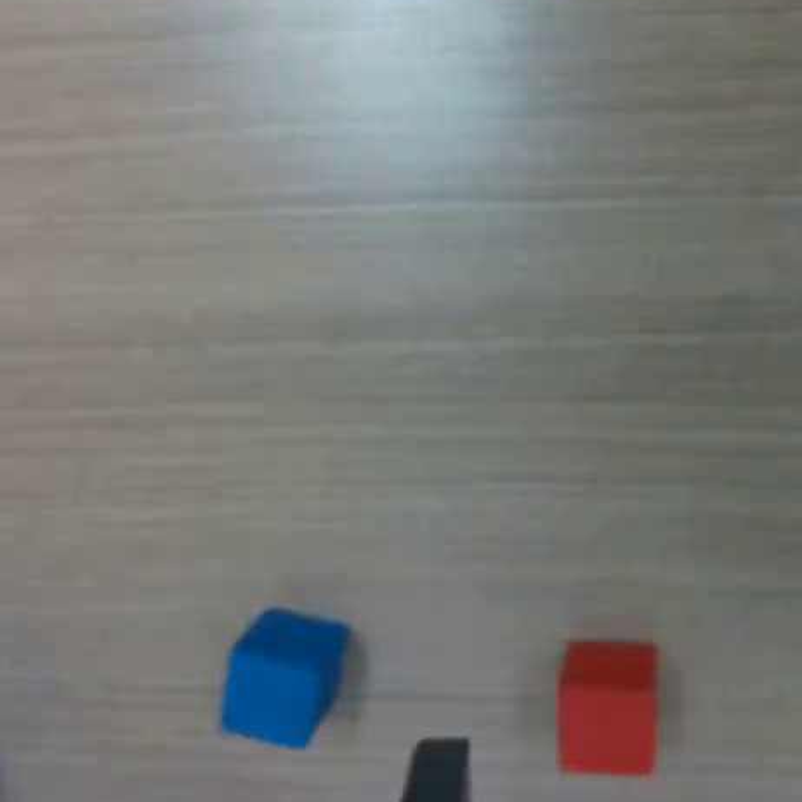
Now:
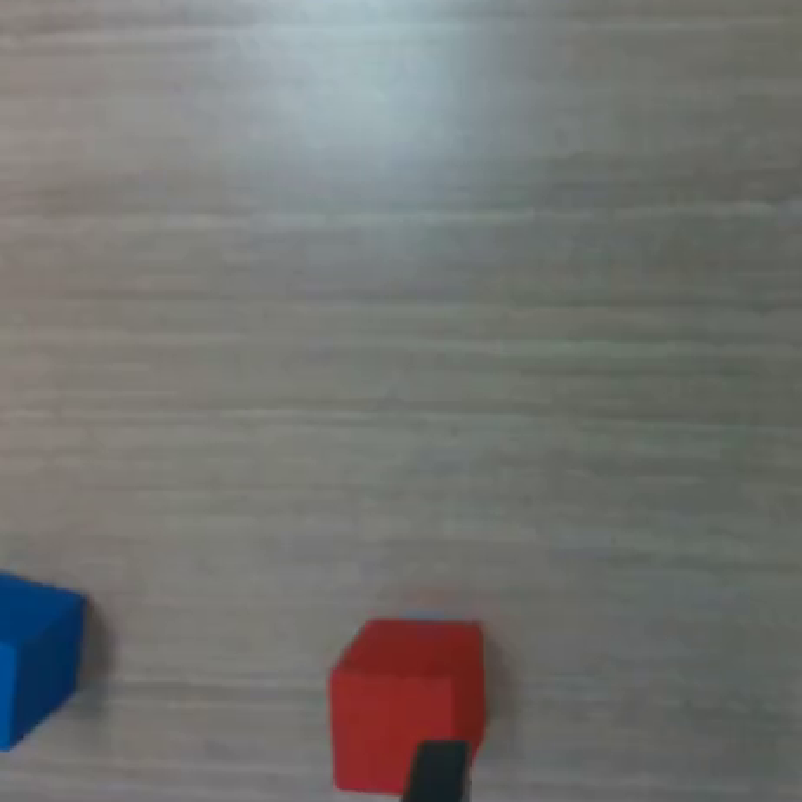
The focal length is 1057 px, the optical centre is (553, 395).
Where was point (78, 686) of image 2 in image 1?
[340, 696]
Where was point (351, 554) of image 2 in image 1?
[556, 592]
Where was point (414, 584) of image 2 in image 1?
[604, 614]
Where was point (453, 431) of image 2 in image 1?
[637, 499]
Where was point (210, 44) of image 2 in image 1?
[456, 214]
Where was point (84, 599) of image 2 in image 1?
[347, 629]
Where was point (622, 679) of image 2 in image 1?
[767, 685]
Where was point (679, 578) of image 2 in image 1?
out of view
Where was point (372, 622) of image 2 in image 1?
[575, 644]
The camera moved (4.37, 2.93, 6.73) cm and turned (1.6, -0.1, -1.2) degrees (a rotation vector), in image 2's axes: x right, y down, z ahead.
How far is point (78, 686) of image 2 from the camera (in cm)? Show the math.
Match in image 1: (340, 696)
Lens distortion: small
With the camera's turn undone = (340, 696) rotated by (-1.6, 0.1, 1.2) degrees = (334, 723)
Parallax in x = 334 - 78 = 256 px
Pixels from centre = 334 - 553 = -219 px
Depth = (focal length * move right - pixels from centre * move ahead) / parallax = (1057 * 4.37 - (-219) * 6.73) / 256 = (4619.09 - (-1473.87)) / 256 = 6092.96 / 256 = 23.8 cm
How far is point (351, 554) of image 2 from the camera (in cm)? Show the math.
Match in image 1: (556, 592)
Lens distortion: small
With the camera's turn undone = (556, 592) rotated by (-1.6, 0.1, 1.2) degrees = (553, 623)
Parallax in x = 553 - 351 = 202 px
Pixels from centre = 553 - 553 = 0 px
Depth = (focal length * move right - pixels from centre * move ahead) / parallax = (1057 * 4.37 - 0 * 6.73) / 202 = (4619.09 - 0) / 202 = 4619.09 / 202 = 22.9 cm
